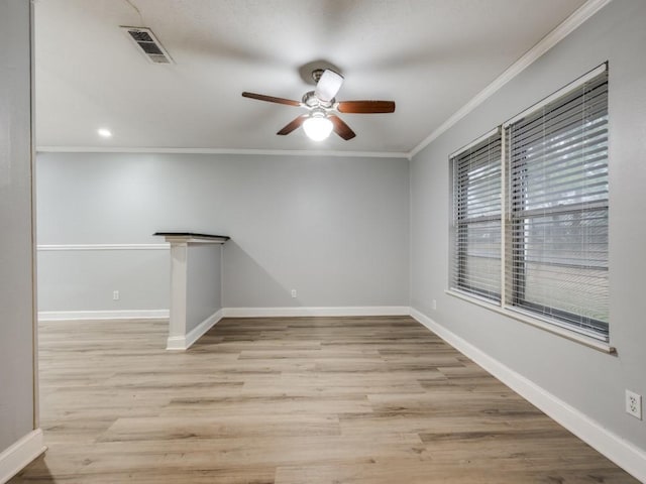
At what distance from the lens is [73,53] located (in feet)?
6.94

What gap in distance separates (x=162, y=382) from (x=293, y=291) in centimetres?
223

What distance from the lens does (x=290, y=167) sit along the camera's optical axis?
4.35 meters

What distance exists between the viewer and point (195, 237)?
3.06 metres

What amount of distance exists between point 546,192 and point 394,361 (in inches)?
71.1

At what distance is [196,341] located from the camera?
3.24 meters

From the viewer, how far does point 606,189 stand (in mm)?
1570

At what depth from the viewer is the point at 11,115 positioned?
4.50 feet

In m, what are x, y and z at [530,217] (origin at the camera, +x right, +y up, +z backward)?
(1.48, 0.18, -2.12)

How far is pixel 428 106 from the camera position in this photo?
9.54 feet

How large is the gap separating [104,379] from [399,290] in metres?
3.56

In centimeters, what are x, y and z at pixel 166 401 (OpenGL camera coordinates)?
(-107, -109, -203)

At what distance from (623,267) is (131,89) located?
366cm

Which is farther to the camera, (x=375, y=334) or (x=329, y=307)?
(x=329, y=307)

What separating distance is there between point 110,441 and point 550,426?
2.52m

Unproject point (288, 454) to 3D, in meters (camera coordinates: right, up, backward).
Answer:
(-0.18, -1.09, -1.52)

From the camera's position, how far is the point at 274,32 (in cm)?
187

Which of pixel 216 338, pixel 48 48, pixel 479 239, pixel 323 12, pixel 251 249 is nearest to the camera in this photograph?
pixel 323 12

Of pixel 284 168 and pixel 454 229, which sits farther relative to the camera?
pixel 284 168

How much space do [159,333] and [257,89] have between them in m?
2.94

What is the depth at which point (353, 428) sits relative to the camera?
1729 millimetres

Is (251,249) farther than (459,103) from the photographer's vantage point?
Yes

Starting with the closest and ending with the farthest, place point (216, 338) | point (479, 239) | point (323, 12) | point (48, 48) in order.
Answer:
point (323, 12), point (48, 48), point (479, 239), point (216, 338)
